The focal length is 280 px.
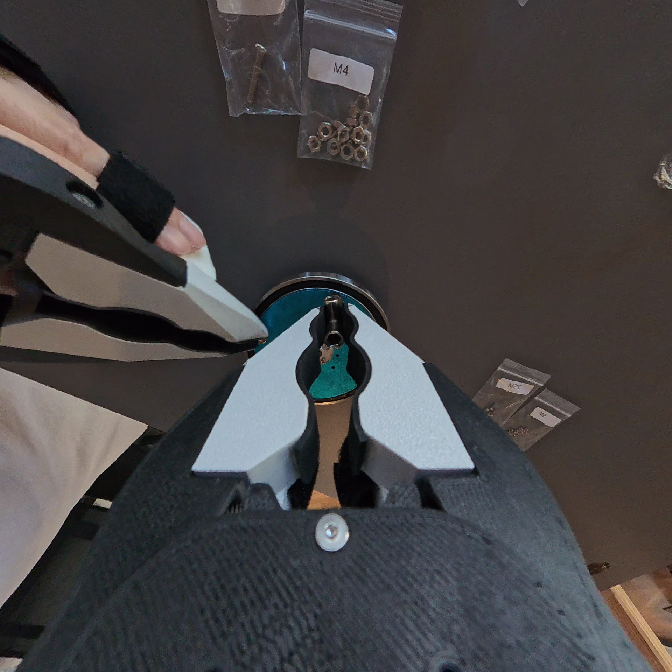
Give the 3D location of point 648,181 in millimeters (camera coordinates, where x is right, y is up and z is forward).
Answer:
(176, 87, 159)

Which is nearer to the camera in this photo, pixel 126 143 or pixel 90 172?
pixel 90 172

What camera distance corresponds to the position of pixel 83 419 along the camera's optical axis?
1.108 feet

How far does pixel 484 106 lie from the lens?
142mm

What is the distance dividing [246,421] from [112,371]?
0.206 meters

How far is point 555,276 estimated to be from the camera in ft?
0.608

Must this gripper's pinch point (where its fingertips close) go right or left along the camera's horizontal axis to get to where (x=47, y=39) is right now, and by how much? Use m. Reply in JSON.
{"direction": "left", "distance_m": 0.128}

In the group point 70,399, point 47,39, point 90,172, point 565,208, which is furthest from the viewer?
point 70,399

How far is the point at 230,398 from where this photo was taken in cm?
8.3

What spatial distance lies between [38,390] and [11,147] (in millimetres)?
343

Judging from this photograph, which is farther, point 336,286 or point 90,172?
point 336,286

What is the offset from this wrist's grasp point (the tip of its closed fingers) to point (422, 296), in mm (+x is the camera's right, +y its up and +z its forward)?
(60, 13, 38)

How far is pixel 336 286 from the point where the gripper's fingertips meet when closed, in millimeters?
18

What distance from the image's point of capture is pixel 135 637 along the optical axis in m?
0.039

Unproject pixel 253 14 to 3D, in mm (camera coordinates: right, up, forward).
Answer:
(-36, 141, 123)

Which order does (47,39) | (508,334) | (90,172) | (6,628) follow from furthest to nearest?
(6,628) → (508,334) → (47,39) → (90,172)

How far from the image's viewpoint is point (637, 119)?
0.145 metres

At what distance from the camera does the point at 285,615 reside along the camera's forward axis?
0.041 metres

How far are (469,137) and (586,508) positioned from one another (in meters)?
0.402

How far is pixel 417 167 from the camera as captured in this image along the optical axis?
154 millimetres

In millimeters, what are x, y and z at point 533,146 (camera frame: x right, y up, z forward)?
(105, 101, 150)

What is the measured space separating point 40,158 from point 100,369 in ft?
0.620

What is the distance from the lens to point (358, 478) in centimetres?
27.3

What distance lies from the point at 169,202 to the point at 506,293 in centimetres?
19.9

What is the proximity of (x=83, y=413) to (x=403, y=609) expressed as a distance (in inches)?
16.98

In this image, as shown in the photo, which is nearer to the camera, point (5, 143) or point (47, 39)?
point (5, 143)

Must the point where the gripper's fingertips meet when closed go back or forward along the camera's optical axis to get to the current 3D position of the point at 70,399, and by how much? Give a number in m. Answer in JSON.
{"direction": "forward", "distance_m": 0.169}
